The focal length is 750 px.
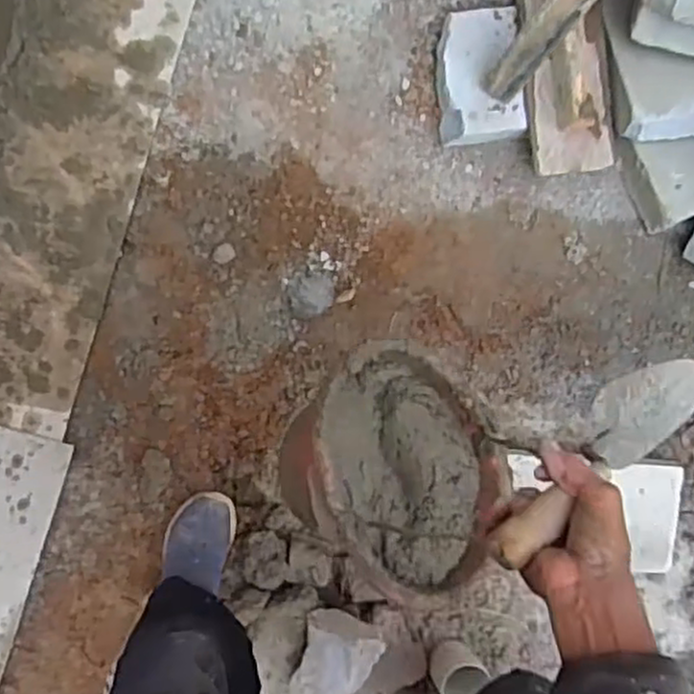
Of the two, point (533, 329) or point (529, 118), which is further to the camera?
point (533, 329)

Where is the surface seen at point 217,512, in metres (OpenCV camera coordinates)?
(-0.221, 0.282, 1.280)

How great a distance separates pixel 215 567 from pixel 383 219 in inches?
25.46

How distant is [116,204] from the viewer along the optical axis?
119.7 centimetres

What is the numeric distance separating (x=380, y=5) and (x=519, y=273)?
50.1 cm

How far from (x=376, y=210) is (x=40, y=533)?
0.761 meters

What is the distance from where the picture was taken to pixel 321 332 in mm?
1309

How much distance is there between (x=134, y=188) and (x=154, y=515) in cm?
55.1

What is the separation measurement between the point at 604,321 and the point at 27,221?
976 millimetres

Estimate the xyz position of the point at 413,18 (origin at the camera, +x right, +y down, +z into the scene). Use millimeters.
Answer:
(110, -544, 1257)

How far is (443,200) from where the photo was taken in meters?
1.265

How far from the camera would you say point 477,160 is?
1.263 meters

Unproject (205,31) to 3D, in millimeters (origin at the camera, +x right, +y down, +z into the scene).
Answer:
(-225, -503, 1203)

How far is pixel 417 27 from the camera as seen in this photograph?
1.257m

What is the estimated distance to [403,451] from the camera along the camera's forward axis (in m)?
0.872

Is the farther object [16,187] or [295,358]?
[295,358]

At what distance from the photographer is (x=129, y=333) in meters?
1.250

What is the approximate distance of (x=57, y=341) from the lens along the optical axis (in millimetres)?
1195

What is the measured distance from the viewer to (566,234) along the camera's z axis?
4.269 feet

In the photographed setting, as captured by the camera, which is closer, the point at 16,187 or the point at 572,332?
the point at 16,187

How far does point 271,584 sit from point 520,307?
2.115 ft
